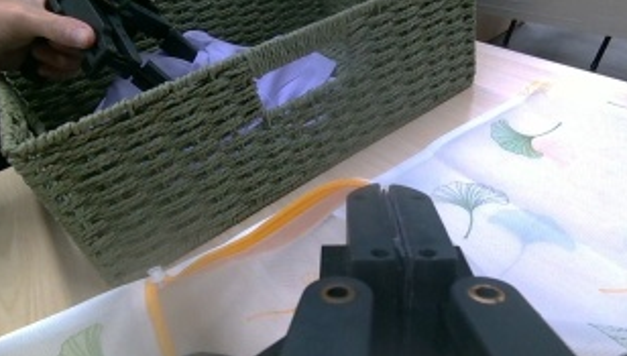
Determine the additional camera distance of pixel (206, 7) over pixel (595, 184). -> Roughly 22.6cm farther from the camera.
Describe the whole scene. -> A woven green basket with light purple fabric inside sits on a pale wooden table, and a hand at the upper left holds a black device over it. In front of the basket lies a whitish, translucent item with a leaf pattern and orange edging. A black gripper points into the view from the bottom.
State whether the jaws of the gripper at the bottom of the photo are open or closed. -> Closed, or nearly so
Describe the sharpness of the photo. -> The image is a little soft and grainy, though the main objects are still easy to make out.
